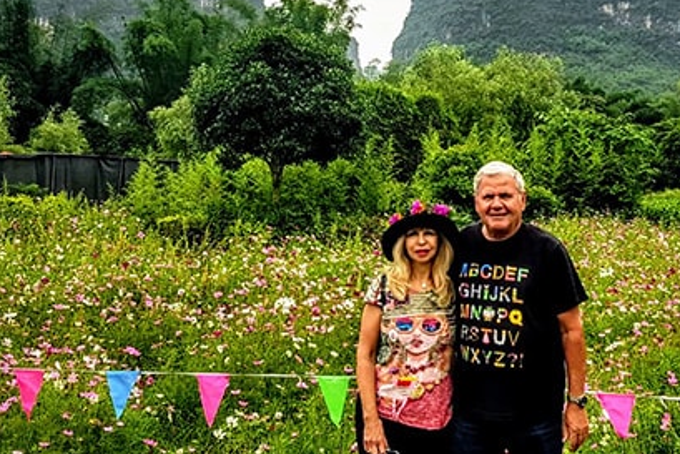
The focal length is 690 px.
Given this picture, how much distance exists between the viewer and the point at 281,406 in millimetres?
4306

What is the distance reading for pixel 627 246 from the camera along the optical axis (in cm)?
882

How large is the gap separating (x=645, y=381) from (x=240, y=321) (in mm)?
2829

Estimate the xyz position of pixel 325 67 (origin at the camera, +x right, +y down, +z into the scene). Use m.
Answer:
(-0.25, -2.91, 12.50)

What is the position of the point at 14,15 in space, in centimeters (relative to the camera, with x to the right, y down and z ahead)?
(-1606, -1066, 3659)

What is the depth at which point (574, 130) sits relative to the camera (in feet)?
50.2

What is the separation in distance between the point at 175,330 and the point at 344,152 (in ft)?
24.6

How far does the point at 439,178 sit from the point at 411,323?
10916 millimetres

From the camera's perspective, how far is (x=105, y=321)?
543cm

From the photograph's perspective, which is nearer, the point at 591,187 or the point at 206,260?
the point at 206,260

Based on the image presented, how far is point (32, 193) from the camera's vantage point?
1435 cm

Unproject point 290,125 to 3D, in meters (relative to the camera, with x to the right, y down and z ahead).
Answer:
(-0.83, -1.76, 12.04)

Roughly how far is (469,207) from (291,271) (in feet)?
21.1

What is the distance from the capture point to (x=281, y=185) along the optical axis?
11.6m

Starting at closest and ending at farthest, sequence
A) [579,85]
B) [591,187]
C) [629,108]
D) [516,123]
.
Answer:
1. [591,187]
2. [516,123]
3. [629,108]
4. [579,85]

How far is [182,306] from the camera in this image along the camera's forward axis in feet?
18.5

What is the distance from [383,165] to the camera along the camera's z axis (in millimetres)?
14035

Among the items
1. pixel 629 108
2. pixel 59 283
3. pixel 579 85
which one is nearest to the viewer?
pixel 59 283

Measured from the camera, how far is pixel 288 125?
12054 millimetres

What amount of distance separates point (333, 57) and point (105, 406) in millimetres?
9591

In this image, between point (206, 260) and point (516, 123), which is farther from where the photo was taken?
point (516, 123)

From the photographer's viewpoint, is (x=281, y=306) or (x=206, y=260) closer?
(x=281, y=306)

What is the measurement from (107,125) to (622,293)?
34516 millimetres
